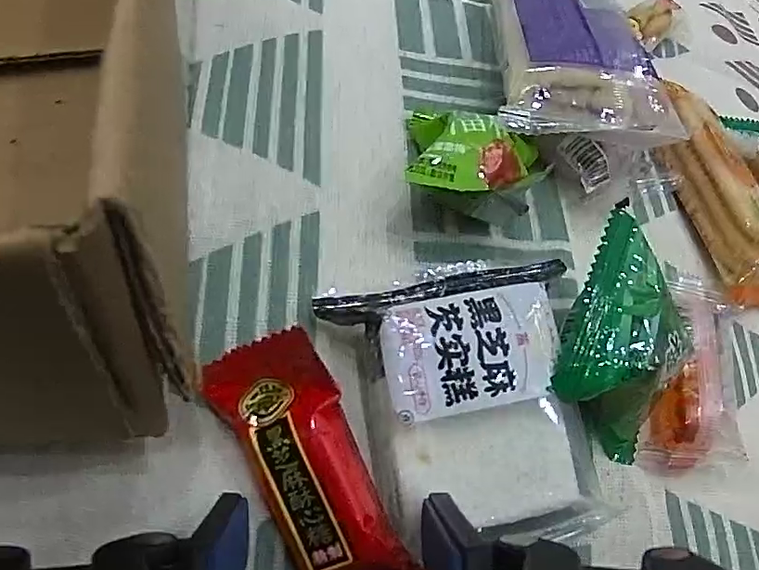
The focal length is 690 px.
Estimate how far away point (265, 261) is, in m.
0.19
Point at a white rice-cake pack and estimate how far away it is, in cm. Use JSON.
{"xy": [472, 403], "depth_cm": 16.4}
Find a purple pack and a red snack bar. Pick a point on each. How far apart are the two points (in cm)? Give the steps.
Purple pack: pixel (570, 41), depth ≈ 20.5 cm
Red snack bar: pixel (315, 468), depth ≈ 15.4 cm
Difference in the image plane ≈ 15.3 cm
Depth difference = 20.5 - 15.4 = 5.1 cm
Distance = sqrt(difference in the image plane^2 + depth difference^2) = sqrt(15.3^2 + 5.1^2) = 16.1 cm
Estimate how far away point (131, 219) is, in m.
0.08
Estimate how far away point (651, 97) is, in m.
0.19
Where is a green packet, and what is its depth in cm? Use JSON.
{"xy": [621, 329], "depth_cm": 16.4}
